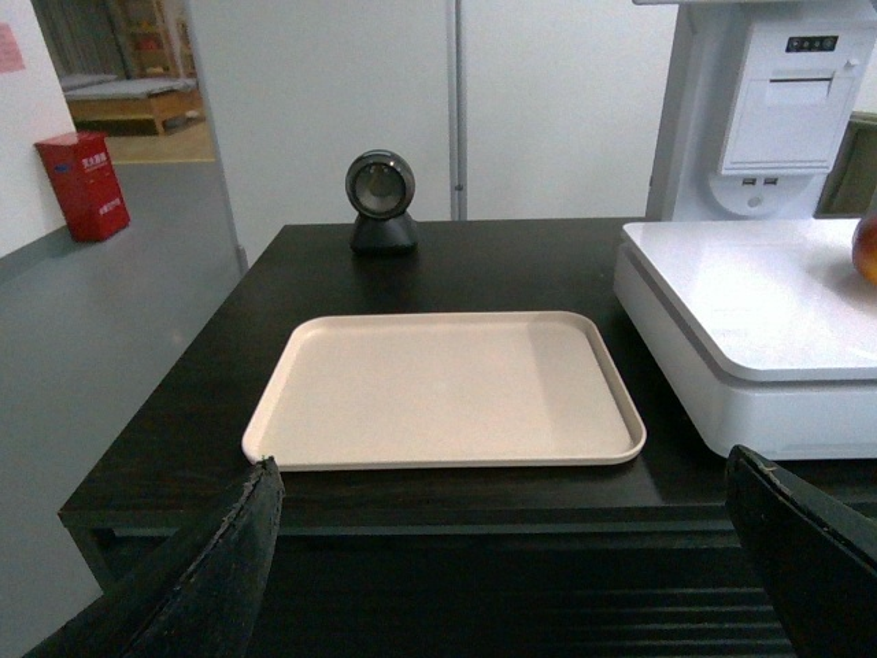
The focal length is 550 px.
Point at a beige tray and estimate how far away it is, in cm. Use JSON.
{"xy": [446, 390], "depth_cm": 48.6}
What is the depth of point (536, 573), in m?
0.382
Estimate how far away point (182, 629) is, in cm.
6.4
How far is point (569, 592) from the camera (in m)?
0.388
